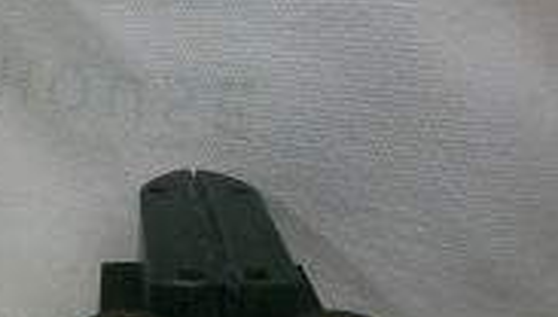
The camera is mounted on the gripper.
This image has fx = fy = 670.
the spot at pixel (80, 153) depth from viewpoint	11.2 cm
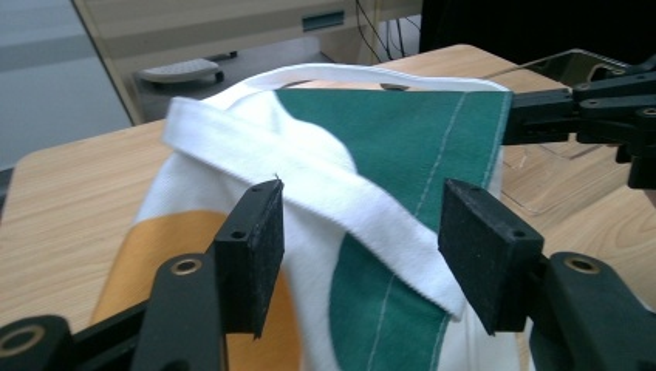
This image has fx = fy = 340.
the spot at pixel (537, 102) depth from viewpoint	17.1 cm
